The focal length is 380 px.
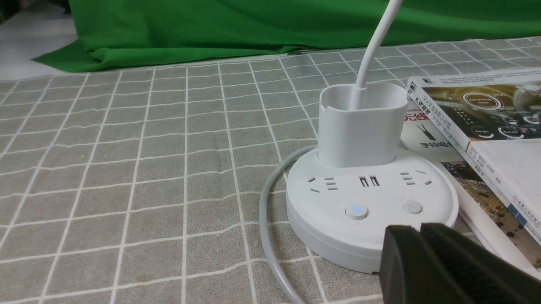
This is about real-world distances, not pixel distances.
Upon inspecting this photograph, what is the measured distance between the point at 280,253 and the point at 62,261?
16.4 cm

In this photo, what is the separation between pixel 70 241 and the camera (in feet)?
1.000

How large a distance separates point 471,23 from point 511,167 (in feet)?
1.328

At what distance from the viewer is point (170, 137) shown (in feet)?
1.391

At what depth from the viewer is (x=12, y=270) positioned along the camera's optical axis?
0.282 metres

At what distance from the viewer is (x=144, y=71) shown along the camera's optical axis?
0.570 metres

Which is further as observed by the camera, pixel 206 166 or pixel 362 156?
pixel 206 166

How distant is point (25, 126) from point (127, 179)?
0.182m

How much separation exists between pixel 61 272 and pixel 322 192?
0.664 feet

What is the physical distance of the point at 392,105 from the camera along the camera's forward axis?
1.048 feet

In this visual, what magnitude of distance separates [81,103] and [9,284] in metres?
0.279

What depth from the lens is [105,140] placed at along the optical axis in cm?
42.1

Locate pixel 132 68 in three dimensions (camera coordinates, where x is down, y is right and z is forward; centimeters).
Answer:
(-13.5, -21.2, 58.3)

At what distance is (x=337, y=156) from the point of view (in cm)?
31.7

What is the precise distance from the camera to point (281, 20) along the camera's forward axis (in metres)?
0.601

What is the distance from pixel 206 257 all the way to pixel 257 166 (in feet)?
0.377

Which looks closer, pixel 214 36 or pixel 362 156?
pixel 362 156

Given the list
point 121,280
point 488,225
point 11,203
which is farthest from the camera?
point 11,203

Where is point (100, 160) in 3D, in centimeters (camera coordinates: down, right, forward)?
(0.4, -17.4, 39.0)

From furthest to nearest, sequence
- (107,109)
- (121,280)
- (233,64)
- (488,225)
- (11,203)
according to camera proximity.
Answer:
1. (233,64)
2. (107,109)
3. (11,203)
4. (488,225)
5. (121,280)

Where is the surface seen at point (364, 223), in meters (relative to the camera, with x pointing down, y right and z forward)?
(0.047, 0.065, 0.269)

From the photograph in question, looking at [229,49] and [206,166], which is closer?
[206,166]

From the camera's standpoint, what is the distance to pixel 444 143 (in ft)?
1.276
